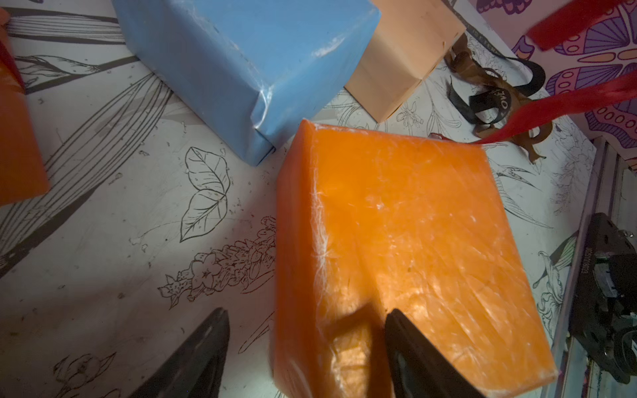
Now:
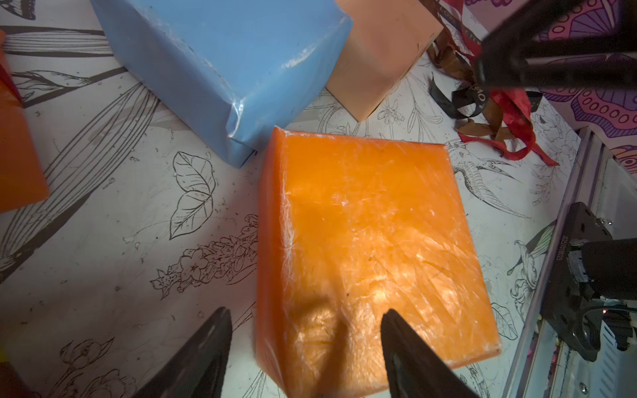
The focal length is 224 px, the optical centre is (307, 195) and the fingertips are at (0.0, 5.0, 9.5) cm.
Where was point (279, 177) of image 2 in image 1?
[309, 175]
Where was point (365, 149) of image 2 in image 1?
[400, 146]
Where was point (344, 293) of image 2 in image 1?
[382, 308]
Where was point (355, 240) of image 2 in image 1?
[393, 248]
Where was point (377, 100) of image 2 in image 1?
[399, 100]
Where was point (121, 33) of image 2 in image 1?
[137, 16]
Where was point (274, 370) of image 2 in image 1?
[302, 396]
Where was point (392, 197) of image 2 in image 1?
[430, 200]
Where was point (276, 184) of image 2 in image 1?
[305, 182]
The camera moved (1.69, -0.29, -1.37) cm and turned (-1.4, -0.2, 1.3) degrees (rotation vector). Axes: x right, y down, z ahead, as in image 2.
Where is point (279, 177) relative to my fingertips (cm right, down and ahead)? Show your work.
In image 1: (309, 175)
Lens distortion: small
Without the rotation = (309, 175) rotated by (1.4, 0.2, -1.3) degrees = (309, 169)
Disparity in x = 309 - 279 = 30 px
Pixels from centre = 309 - 307 = 2 px
Depth = (focal length * move right - pixels from centre * move ahead) / disparity = (224 * 1.69 - 2 * (-1.37)) / 30 = (378.56 - (-2.74)) / 30 = 381.3 / 30 = 12.7 cm
Right of the camera = (x - centre x) * depth / focal length = (279 - 307) * 12.7 / 224 = -1.6 cm
Down from the camera = (y - centre y) * depth / focal length = (177 - 195) * 12.7 / 224 = -1.0 cm
Offset = (right, down, depth) - fingertips = (-1.6, -1.0, 12.7) - (0.0, 5.0, 9.5) = (-1.6, -6.0, 3.2) cm
Would closing now pinch that exact spot? no
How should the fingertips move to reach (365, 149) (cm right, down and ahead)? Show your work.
In image 1: (400, 146)
Lens distortion: small
Without the rotation = (400, 146) rotated by (1.4, 0.2, -1.3) degrees = (400, 138)
Disparity in x = 400 - 365 = 35 px
Pixels from centre = 400 - 307 = 93 px
Depth = (focal length * move right - pixels from centre * move ahead) / disparity = (224 * 1.69 - 93 * (-1.37)) / 35 = (378.56 - (-127.41)) / 35 = 505.97 / 35 = 14.5 cm
Right of the camera ≈ 3.7 cm
Down from the camera ≈ -2.8 cm
Offset = (right, down, depth) - fingertips = (3.7, -2.8, 14.5) - (0.0, 5.0, 9.5) = (3.7, -7.8, 5.0) cm
Would closing now pinch that exact spot? no
